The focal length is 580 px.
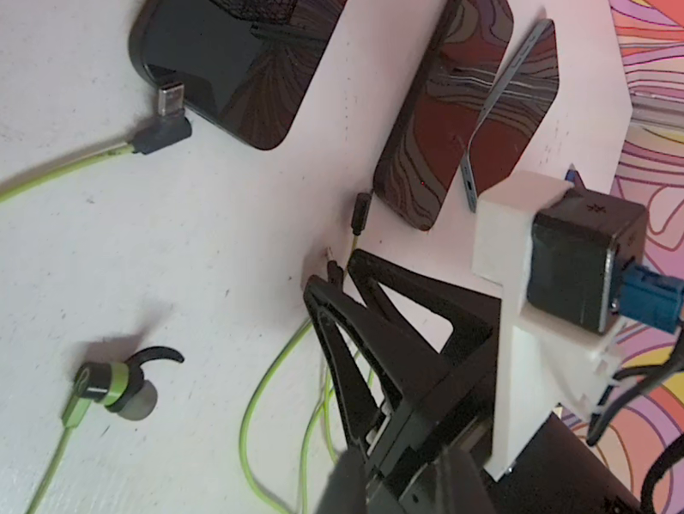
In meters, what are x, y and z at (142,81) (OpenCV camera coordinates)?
(-0.061, -0.052, 0.180)

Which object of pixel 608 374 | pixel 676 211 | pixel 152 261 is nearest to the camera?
pixel 608 374

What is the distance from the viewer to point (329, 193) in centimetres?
27.1

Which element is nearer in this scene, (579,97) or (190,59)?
(190,59)

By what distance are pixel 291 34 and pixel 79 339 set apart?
0.396 feet

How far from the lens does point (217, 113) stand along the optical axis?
199mm

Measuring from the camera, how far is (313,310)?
0.275 metres

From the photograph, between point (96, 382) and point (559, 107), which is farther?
point (559, 107)

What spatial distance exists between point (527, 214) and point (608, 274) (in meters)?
0.028

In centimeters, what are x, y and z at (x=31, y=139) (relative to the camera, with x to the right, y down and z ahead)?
(-8.3, -3.1, 16.2)

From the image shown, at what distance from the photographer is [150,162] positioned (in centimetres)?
19.2

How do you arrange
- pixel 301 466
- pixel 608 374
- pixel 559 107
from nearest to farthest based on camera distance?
1. pixel 608 374
2. pixel 301 466
3. pixel 559 107

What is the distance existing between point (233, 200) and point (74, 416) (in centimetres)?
8.2

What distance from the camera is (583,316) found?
17.2 centimetres

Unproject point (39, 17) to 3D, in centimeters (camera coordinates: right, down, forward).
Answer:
(-7.9, -6.0, 15.3)

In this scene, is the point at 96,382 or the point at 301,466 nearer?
the point at 96,382

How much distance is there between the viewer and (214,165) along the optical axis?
0.699 ft

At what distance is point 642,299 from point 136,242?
16.0 cm

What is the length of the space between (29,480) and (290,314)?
0.112m

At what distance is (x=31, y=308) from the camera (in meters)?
0.179

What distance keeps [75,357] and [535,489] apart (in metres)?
0.161

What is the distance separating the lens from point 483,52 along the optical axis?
338 millimetres

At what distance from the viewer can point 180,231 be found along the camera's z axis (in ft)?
0.691
